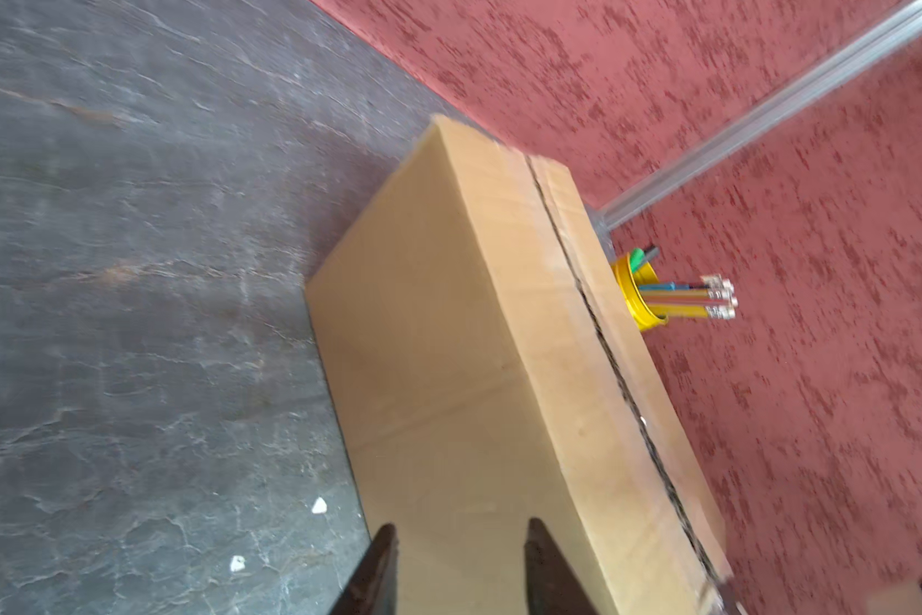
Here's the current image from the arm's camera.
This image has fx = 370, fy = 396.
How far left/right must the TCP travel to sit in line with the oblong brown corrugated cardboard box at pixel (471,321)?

Right 6 millimeters.

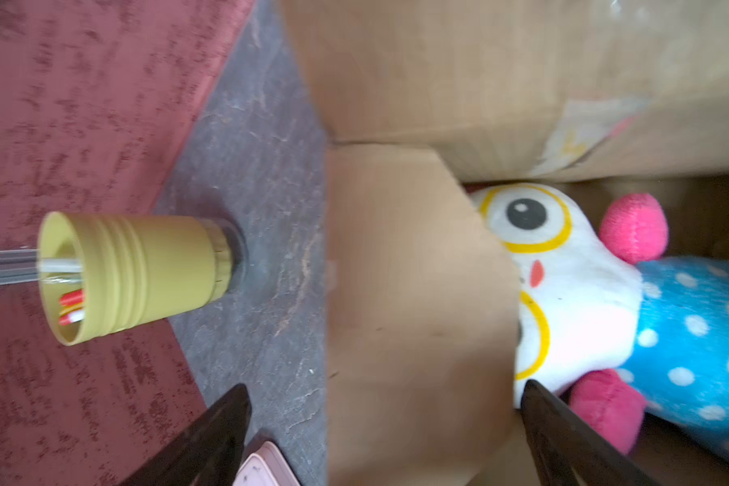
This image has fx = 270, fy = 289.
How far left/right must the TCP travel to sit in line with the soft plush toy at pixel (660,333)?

Right 122 millimeters.

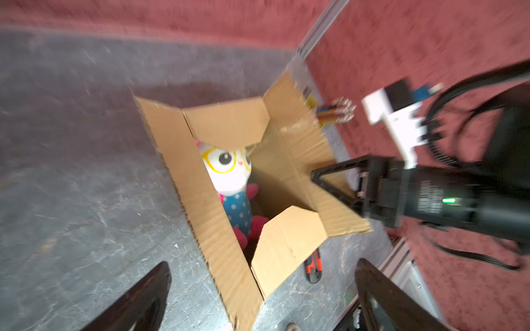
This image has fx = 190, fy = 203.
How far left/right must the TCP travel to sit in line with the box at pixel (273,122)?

Right 21 millimeters.

